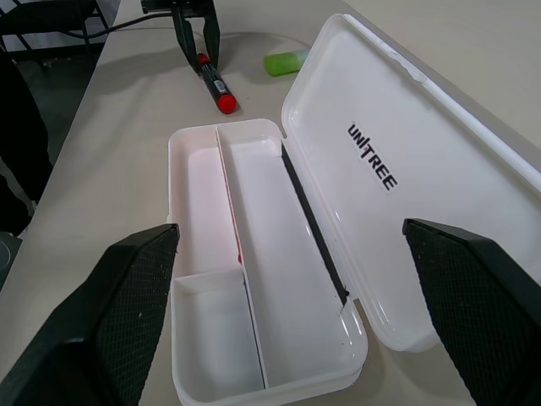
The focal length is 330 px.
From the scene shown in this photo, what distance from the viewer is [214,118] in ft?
0.985

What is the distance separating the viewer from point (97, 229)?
20.8cm

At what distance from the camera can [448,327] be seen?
0.258ft

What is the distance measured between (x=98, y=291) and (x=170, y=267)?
0.034m

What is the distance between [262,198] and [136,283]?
156mm

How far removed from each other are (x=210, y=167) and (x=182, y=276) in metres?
0.091

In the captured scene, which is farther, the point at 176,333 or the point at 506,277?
the point at 176,333

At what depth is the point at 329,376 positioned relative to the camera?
0.136 m

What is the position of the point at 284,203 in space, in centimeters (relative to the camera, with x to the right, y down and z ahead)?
(1.2, 0.0, 22.0)

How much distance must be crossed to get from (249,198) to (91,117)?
0.188 m

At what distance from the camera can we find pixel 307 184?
0.695 feet

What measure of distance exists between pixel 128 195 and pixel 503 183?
0.693ft

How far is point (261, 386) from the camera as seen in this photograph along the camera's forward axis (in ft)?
0.468

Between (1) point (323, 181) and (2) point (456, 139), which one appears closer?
(2) point (456, 139)

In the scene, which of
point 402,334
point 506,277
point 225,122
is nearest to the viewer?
point 506,277

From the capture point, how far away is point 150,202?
224 millimetres

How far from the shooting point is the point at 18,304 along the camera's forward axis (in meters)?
0.172

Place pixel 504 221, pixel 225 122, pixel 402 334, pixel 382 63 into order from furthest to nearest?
pixel 225 122 > pixel 382 63 > pixel 402 334 > pixel 504 221

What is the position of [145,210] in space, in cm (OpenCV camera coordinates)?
(-7.9, 0.4, 21.9)

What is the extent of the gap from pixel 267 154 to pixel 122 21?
0.378 meters

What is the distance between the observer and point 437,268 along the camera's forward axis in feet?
0.278

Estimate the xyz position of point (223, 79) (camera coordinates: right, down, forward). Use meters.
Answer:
(-0.046, -0.132, 0.355)

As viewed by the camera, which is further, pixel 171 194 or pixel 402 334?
pixel 171 194
